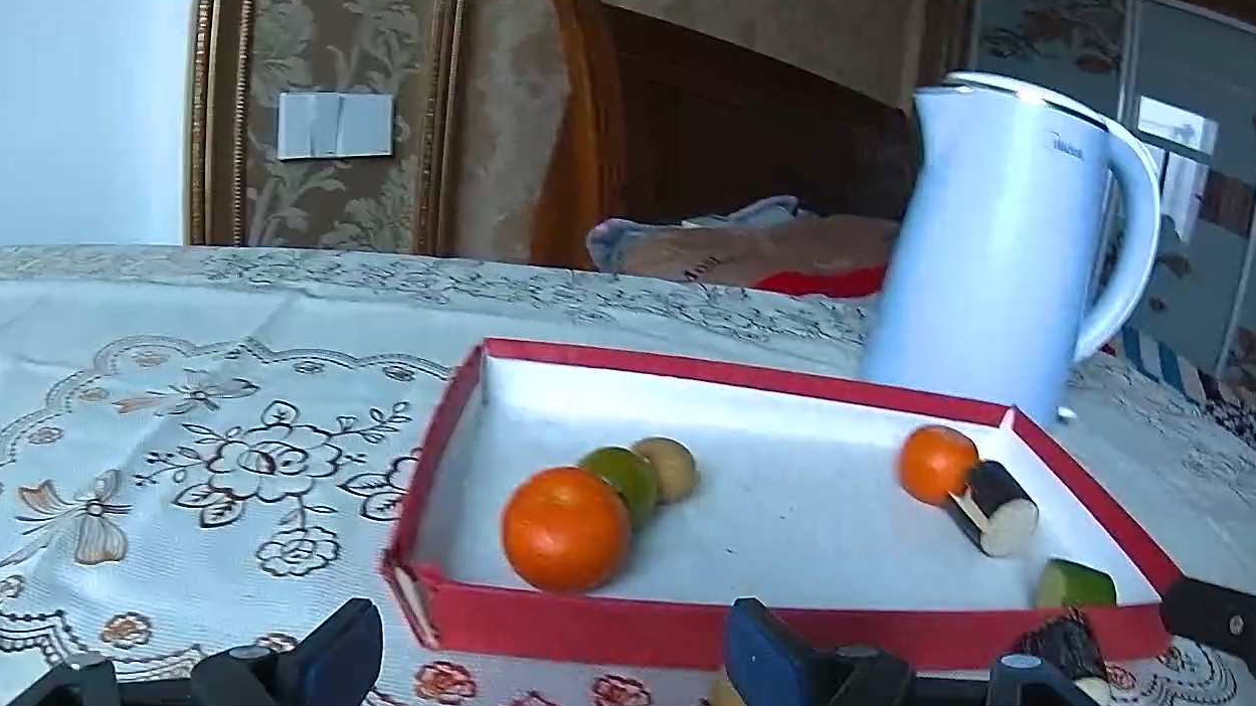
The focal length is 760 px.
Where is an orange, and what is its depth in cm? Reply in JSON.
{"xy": [564, 523], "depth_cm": 24.7}
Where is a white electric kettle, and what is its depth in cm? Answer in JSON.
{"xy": [983, 300], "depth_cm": 41.1}
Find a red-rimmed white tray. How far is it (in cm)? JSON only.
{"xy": [799, 518], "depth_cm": 32.1}
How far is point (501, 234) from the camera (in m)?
1.30
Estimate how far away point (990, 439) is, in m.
0.40
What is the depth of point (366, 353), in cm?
44.1
